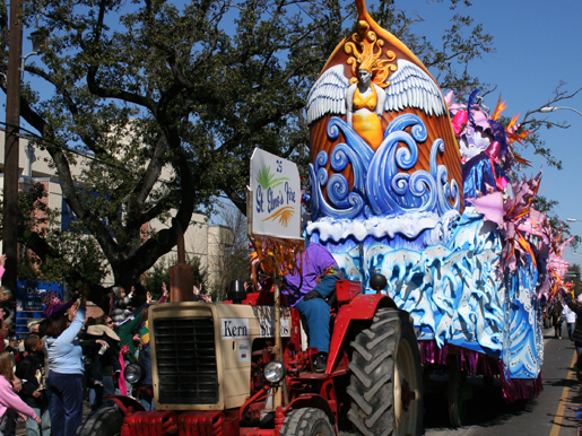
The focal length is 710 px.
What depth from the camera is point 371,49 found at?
8718 mm

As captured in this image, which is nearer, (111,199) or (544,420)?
(544,420)

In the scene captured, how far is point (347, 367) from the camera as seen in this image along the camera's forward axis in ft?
20.7

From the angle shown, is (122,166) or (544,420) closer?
(544,420)

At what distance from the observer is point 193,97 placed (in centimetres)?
1520

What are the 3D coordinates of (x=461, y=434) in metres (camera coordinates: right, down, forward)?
(2.08, 2.64, 8.52)

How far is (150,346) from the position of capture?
5.25 metres

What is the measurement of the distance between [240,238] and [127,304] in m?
30.3

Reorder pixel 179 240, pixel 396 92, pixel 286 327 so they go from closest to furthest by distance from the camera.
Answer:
pixel 286 327
pixel 396 92
pixel 179 240

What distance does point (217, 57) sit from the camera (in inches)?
591

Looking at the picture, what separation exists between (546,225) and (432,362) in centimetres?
389

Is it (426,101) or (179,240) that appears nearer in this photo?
(426,101)

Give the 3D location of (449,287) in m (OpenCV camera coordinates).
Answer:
(1.77, 0.78, 7.86)

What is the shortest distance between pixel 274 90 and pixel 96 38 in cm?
402

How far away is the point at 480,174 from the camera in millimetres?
9901

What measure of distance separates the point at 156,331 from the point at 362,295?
2294 mm

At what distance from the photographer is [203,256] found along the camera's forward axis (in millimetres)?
44861

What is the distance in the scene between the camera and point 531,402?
425 inches

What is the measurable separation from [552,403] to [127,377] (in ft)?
25.1

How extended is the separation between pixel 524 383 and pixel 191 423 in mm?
6017

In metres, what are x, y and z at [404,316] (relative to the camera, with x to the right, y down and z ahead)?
(1.08, 0.94, 6.72)

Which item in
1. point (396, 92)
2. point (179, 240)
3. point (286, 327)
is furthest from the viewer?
point (179, 240)

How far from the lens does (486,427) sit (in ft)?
29.4
